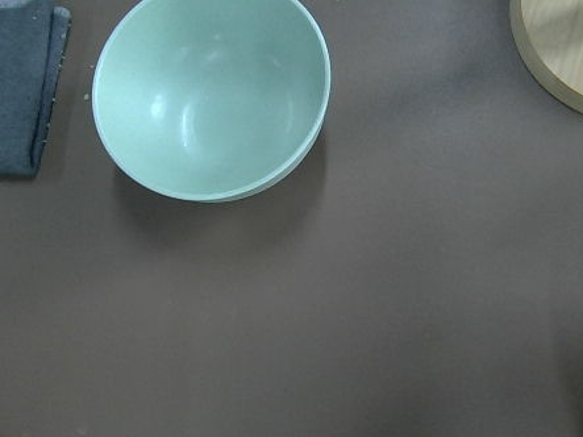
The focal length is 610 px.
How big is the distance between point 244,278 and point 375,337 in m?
0.087

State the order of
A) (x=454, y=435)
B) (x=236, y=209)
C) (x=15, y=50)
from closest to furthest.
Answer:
(x=454, y=435) → (x=236, y=209) → (x=15, y=50)

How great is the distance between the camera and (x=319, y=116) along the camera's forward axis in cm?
32.2

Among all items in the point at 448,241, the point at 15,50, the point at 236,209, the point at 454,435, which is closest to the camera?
the point at 454,435

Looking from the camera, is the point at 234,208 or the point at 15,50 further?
the point at 15,50

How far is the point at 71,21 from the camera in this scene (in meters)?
0.433

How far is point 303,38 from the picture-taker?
34.8 cm

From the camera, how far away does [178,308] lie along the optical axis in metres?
0.374

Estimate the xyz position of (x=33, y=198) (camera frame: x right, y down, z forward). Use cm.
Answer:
(-16.6, -1.3, 40.9)

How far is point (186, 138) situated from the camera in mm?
385

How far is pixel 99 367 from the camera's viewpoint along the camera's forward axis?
1.231ft

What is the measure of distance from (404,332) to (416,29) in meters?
0.192

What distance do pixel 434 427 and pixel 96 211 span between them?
0.245 meters

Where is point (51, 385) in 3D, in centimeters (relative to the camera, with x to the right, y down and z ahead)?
(-14.4, 10.1, 37.8)

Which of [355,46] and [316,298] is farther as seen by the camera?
[355,46]

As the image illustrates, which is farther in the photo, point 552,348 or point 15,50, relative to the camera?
point 15,50

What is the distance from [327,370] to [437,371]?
0.063 m

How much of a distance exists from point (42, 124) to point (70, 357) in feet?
0.501

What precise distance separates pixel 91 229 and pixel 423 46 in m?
0.240

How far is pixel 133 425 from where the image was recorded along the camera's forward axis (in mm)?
363

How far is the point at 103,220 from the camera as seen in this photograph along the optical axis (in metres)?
0.396

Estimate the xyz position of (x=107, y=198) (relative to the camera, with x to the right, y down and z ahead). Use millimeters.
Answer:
(-117, -13, 399)

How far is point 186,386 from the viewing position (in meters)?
0.363
